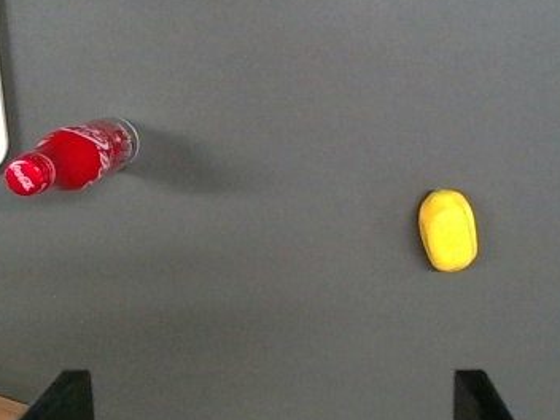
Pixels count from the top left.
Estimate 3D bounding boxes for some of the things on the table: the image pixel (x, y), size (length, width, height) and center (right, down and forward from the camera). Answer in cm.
red soda bottle: [69, 158], [4.7, 4.3, 18.1], [-16.0, -5.0, 51.6] cm
yellow oval object: [446, 218], [7.6, 5.0, 4.4], [15.9, 1.8, 58.7] cm

